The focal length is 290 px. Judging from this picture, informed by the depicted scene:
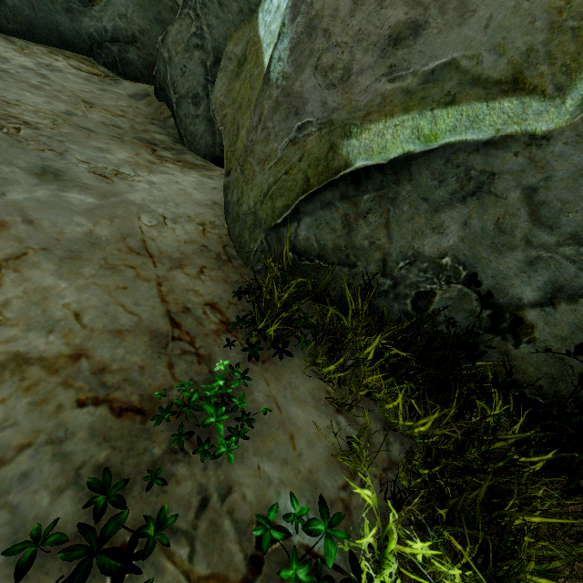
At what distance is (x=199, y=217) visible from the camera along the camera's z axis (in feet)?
8.93

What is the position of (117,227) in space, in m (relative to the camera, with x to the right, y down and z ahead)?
(-1.35, -0.50, 2.26)

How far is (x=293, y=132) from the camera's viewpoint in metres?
2.23

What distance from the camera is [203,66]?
412 cm

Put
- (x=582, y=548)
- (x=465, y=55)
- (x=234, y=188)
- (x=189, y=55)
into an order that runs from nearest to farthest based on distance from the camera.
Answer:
(x=582, y=548) → (x=465, y=55) → (x=234, y=188) → (x=189, y=55)

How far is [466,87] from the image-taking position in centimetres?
171

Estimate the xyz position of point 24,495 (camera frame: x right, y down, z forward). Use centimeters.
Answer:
(-104, 79, 113)

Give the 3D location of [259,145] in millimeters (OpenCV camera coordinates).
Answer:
(-268, -1213, 2418)

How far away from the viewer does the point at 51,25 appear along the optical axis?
5559 mm

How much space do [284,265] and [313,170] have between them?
2.38ft

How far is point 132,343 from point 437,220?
80.5 inches

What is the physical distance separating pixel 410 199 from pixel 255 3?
4327 millimetres

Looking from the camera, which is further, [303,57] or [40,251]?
[303,57]

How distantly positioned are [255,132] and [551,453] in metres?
2.81

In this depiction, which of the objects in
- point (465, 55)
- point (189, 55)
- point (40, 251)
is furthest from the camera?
point (189, 55)

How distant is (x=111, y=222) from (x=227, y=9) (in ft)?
12.7

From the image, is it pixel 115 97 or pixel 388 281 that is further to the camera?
pixel 115 97

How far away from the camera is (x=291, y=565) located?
109 cm

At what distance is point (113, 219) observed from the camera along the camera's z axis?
2311 mm

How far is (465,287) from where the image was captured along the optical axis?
199cm

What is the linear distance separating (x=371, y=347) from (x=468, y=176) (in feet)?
3.83

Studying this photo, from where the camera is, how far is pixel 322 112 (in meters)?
2.11
